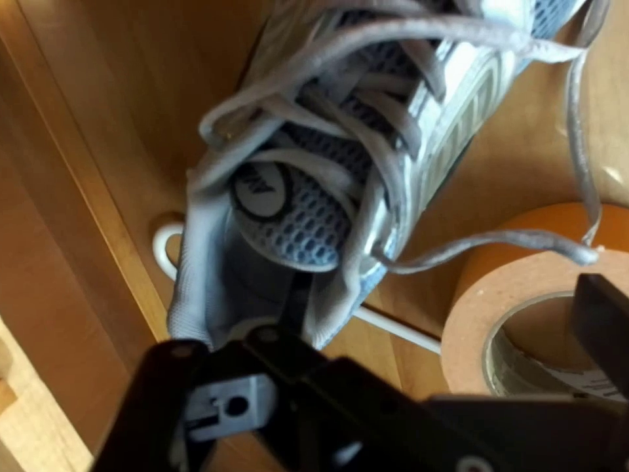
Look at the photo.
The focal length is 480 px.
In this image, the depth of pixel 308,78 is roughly thirteen centimetres.
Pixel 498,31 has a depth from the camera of thirteen centimetres.
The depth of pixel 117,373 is thirty-six centimetres.
